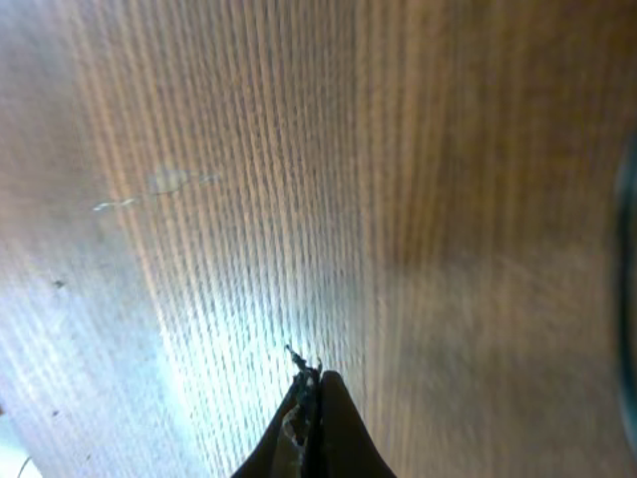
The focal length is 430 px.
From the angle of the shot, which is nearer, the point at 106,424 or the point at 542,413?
the point at 542,413

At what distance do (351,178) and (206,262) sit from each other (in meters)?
0.049

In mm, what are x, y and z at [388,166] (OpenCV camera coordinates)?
(16, -16, 96)

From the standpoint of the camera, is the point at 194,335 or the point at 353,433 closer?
the point at 353,433

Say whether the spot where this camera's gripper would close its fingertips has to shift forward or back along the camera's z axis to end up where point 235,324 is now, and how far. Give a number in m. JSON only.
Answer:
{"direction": "forward", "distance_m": 0.033}

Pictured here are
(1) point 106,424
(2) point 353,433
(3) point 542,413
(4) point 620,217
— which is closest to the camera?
(2) point 353,433

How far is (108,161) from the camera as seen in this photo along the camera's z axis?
0.115m

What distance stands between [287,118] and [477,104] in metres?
0.041

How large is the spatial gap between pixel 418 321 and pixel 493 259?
2.6cm

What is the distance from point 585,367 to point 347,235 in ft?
0.225

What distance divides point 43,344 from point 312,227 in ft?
0.386

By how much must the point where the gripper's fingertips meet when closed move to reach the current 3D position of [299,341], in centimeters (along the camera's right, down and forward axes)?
(-0.7, -0.4, 3.0)

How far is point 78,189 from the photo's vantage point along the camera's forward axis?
0.397ft

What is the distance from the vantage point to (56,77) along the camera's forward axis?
0.353 feet

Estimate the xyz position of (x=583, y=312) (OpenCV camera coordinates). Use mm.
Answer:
(63, 17, 100)

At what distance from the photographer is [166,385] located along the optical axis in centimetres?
15.0

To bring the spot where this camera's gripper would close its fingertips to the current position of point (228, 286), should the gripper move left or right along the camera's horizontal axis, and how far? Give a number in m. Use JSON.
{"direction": "left", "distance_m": 0.026}

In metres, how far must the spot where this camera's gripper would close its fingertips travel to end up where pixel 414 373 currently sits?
0.036

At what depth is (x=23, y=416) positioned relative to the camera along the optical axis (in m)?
0.182

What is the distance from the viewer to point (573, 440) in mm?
117

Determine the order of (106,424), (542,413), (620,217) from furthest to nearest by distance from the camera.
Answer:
(106,424), (542,413), (620,217)

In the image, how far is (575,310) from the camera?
0.100 metres

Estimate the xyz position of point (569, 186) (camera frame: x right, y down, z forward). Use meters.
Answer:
(0.052, -0.011, 0.088)

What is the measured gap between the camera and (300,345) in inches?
4.95

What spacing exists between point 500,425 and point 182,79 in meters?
0.124

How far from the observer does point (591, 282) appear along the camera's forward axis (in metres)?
0.096
